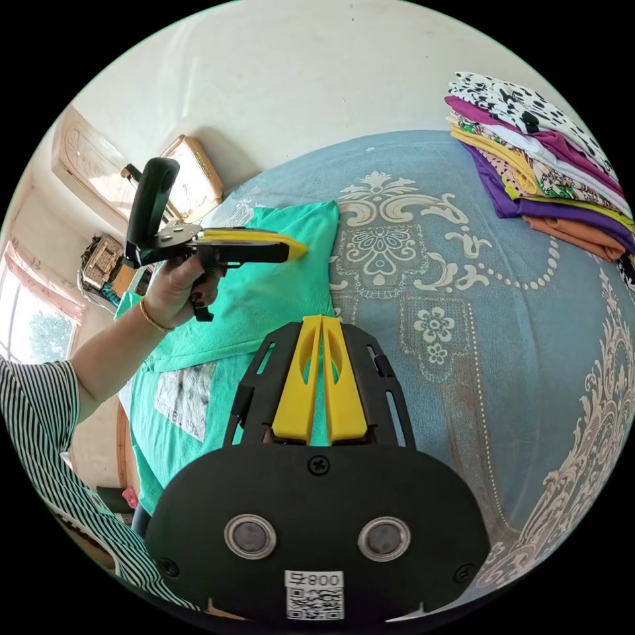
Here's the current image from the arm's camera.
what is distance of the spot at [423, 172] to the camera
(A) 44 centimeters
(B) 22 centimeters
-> (B)
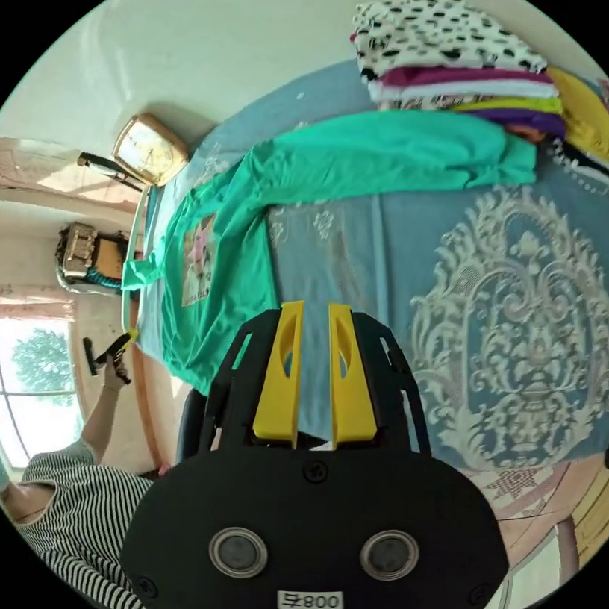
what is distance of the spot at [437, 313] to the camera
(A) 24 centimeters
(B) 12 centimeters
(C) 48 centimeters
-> (A)
